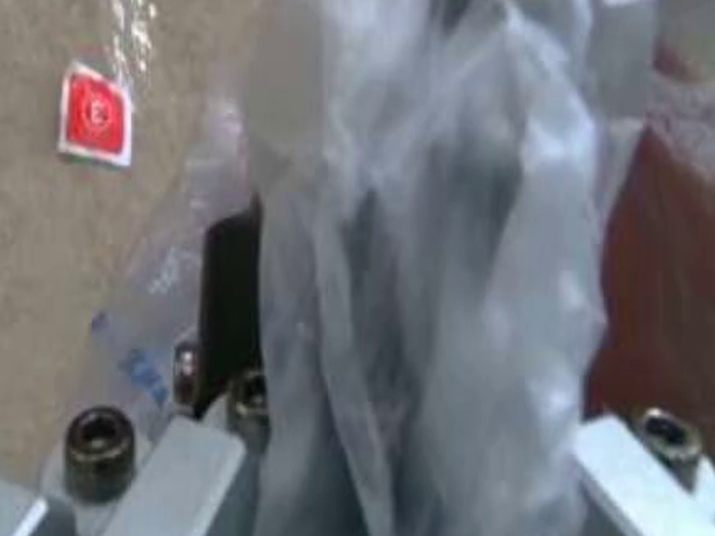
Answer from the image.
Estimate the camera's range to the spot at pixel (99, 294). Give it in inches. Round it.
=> 19 in
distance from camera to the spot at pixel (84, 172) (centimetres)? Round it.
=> 49 cm
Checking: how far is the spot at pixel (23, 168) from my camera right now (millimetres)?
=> 477 mm
